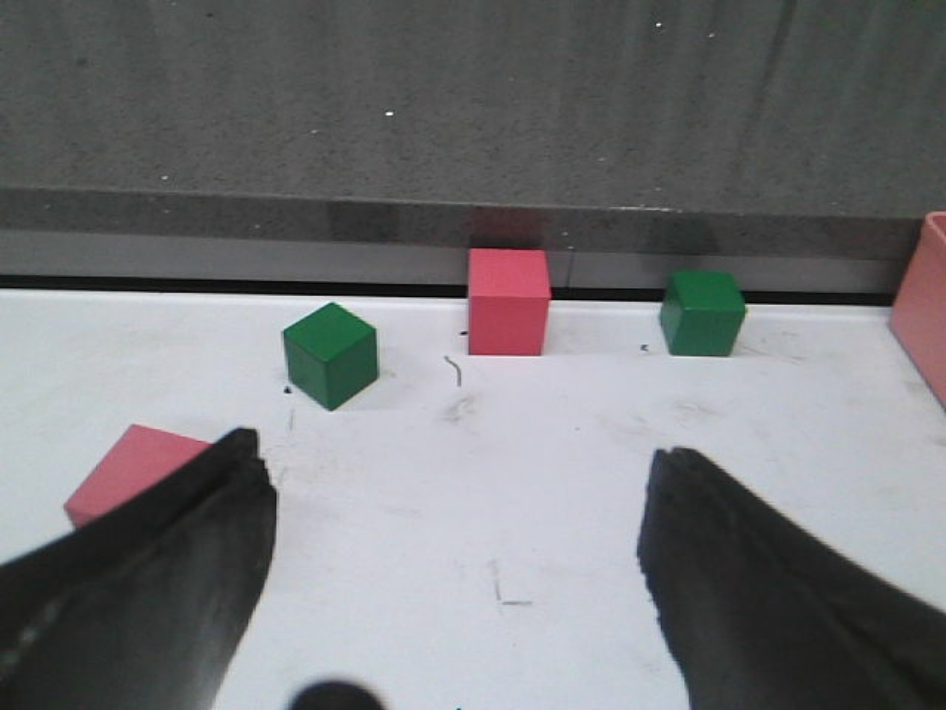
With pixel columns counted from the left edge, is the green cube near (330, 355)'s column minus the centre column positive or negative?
Negative
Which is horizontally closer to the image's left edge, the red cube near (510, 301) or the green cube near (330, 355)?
The green cube
